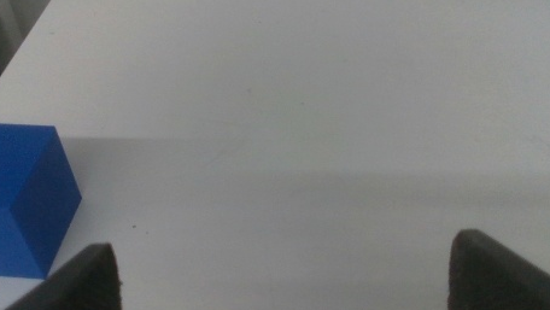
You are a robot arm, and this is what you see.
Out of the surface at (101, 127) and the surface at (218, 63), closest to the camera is the surface at (101, 127).
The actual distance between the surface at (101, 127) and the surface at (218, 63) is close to 0.09 meters.
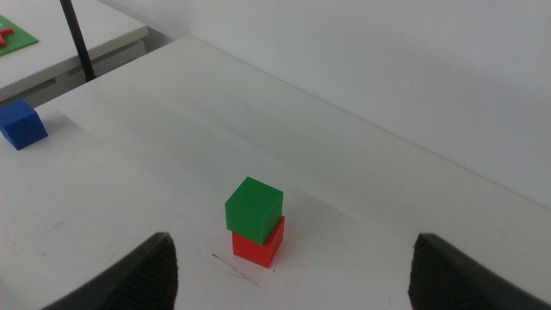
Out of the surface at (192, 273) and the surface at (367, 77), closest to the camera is the surface at (192, 273).
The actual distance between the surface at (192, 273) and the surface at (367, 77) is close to 0.42 meters.
